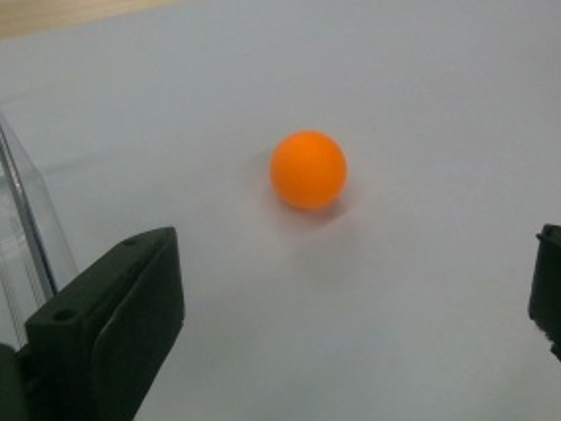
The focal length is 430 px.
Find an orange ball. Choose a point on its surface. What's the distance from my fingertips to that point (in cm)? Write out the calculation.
Where the fingertips would meet: pixel (350, 250), depth ≈ 11.4 cm
Orange ball: pixel (307, 159), depth ≈ 20.8 cm
Forward = object depth - fingertip depth = 20.8 - 11.4 = 9.4 cm
Right of the fingertips ≈ -1.3 cm
Down from the fingertips ≈ -3.8 cm
Distance = √(forward² + right² + down²) = √(9.4² + (-1.3)² + (-3.8)²) = 10.2 cm
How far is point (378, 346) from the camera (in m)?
0.195
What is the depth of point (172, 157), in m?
0.241
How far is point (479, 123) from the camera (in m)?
0.291
